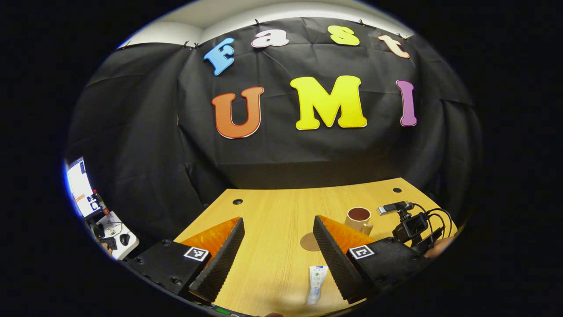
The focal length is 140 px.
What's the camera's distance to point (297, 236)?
38.4 centimeters.
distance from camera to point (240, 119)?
66.5 centimeters.
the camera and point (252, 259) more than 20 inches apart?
Nope.
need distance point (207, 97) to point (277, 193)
72.1 centimeters.
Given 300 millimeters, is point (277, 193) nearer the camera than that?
Nope.
